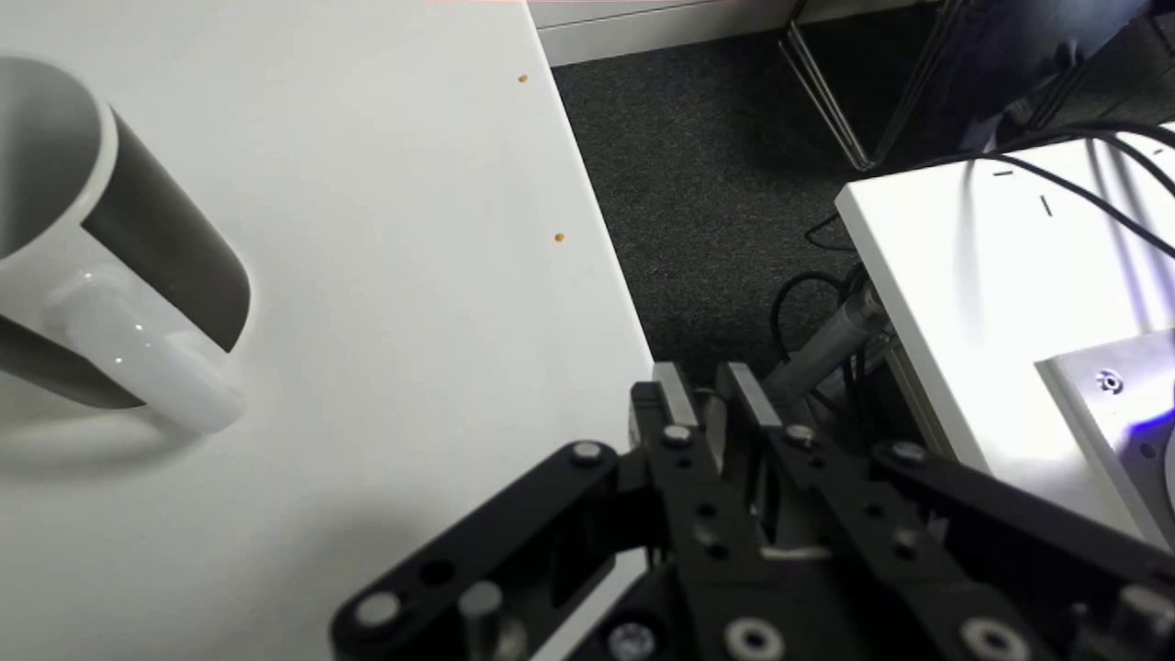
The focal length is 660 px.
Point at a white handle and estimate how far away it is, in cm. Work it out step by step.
Location: (169, 377)
Edges: (66, 295), (226, 425)
Size in pixels = sqrt((226 - 66)**2 + (425 - 295)**2) = 206 px
True size ~ 6.3 cm
Distance = focal length * true size / size in pixels = 660 * 6.3 / 206 = 20.2 cm
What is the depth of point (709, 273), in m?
1.31
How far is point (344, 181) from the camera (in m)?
0.32
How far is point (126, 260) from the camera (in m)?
0.20
